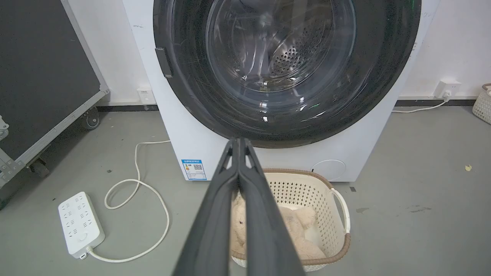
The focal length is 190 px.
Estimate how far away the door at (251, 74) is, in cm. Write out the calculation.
True size ≈ 48.1 cm
Opposite edges: (163, 74), (399, 74)
Size in pixels = 399 − 163 = 236 px
Distance from the camera = focal length × true size / size in pixels = 190 × 48.1 / 236 = 38.7 cm
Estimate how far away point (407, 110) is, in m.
1.015
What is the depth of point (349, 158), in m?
0.577
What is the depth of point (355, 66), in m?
0.376
